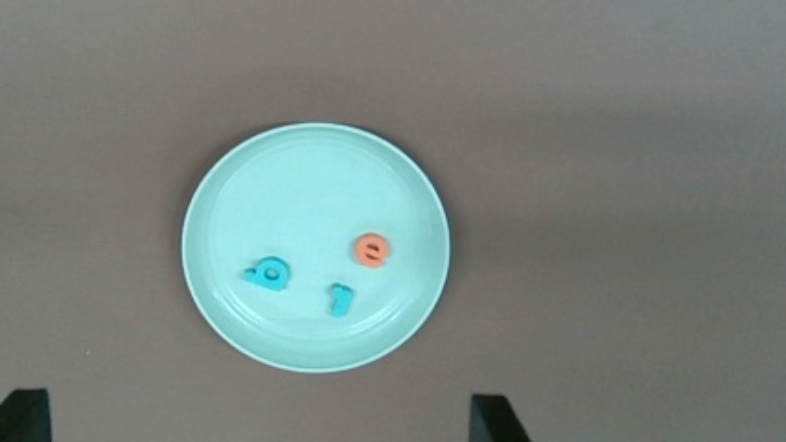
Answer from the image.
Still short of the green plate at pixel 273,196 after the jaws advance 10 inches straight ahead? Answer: yep
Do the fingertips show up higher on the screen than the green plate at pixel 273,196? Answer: nope
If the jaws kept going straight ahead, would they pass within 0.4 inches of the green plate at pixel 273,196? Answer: nope
